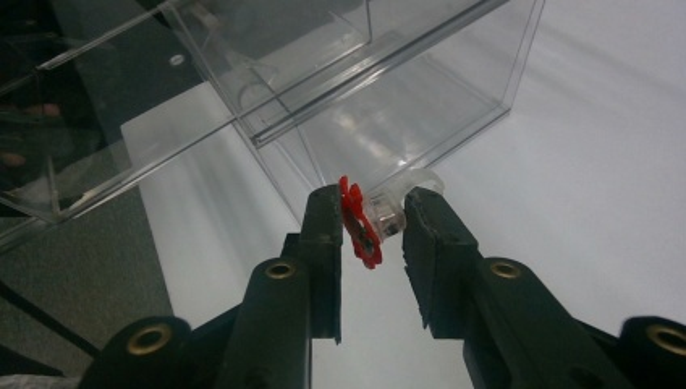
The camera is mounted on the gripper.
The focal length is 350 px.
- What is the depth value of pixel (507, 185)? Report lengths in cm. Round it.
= 24
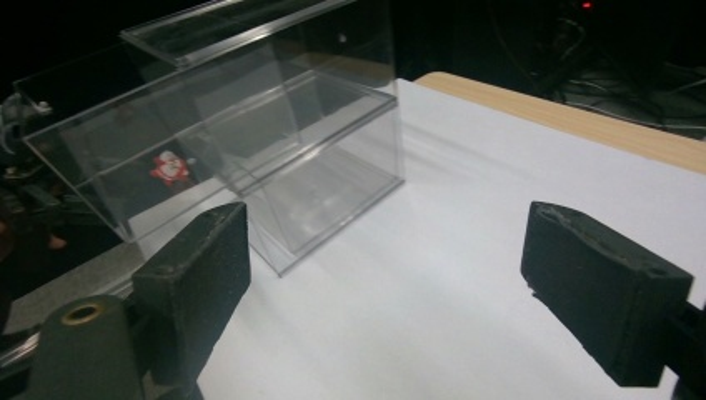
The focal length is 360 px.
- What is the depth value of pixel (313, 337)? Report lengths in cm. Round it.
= 31
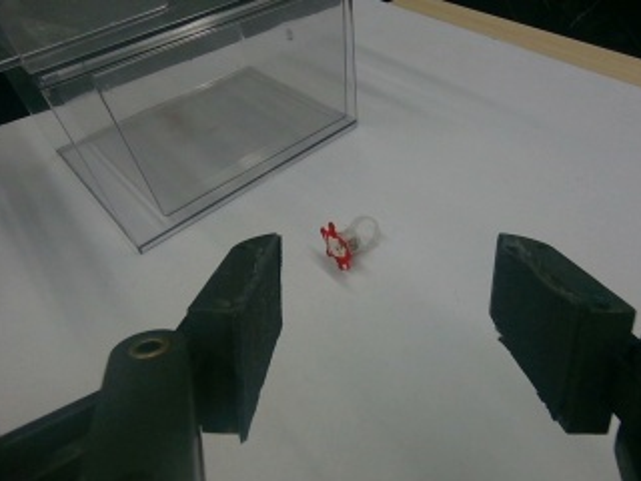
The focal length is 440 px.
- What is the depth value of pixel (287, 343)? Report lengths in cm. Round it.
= 22
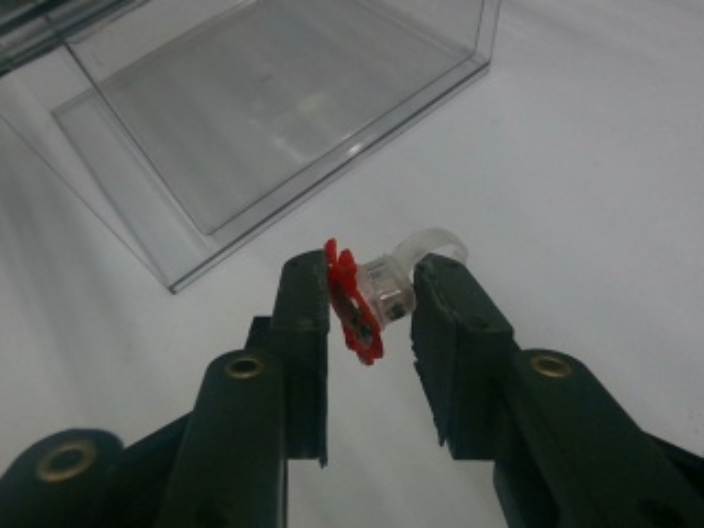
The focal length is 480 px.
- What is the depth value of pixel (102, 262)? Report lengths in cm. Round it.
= 21
